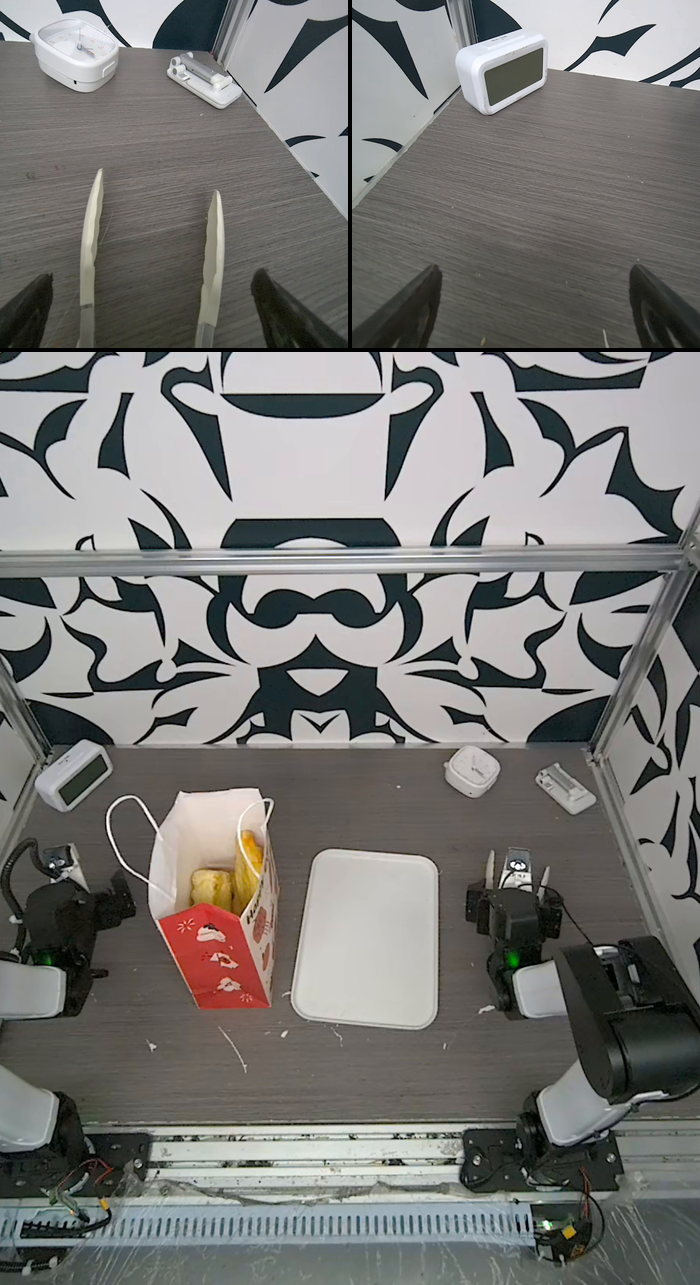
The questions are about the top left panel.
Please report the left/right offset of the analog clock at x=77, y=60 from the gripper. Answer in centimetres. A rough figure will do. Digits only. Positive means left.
9
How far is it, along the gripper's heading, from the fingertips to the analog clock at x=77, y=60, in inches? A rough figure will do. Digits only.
9
